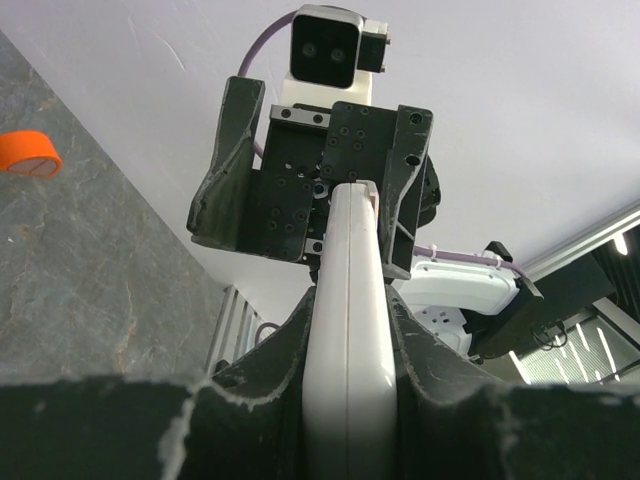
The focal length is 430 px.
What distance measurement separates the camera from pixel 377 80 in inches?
27.24

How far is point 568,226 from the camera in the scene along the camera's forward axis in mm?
812

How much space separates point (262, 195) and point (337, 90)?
0.090 metres

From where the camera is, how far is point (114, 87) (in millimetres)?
678

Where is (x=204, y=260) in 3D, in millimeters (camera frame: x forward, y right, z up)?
(773, -199, -36)

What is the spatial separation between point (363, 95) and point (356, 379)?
24.4 cm

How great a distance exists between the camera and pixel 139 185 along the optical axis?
0.714 metres

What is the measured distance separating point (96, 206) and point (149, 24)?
11.10 inches

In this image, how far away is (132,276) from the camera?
57.1cm

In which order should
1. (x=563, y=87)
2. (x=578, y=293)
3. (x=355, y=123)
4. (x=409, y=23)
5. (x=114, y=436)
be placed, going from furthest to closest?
(x=578, y=293) → (x=563, y=87) → (x=409, y=23) → (x=355, y=123) → (x=114, y=436)

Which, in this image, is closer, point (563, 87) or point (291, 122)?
point (291, 122)

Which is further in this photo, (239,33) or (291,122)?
(239,33)

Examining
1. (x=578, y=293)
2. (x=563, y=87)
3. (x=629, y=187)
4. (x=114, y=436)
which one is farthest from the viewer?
(x=578, y=293)

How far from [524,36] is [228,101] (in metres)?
0.622

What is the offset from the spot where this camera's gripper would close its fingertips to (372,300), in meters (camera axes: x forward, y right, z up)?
(-0.054, 0.000, 0.006)

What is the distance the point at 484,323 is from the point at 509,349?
6.6 centimetres

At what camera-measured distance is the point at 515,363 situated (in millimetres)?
979

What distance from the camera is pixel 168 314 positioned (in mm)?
592

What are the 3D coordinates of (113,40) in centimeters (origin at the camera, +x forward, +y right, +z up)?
(65.6, -29.9, 29.1)

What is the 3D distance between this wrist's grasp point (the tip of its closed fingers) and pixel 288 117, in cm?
15.8

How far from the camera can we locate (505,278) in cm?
46.5

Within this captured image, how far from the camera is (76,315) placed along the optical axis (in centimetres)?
45.1

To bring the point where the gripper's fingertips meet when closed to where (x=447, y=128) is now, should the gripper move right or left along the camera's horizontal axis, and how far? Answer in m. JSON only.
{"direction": "right", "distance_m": 0.208}

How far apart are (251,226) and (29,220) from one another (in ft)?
1.094

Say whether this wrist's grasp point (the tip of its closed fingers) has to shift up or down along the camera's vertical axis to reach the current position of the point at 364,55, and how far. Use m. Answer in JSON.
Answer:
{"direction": "up", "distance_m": 0.135}

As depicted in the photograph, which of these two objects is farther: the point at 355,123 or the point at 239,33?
the point at 239,33

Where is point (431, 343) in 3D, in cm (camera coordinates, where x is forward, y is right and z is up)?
(9.2, 2.4, -2.3)
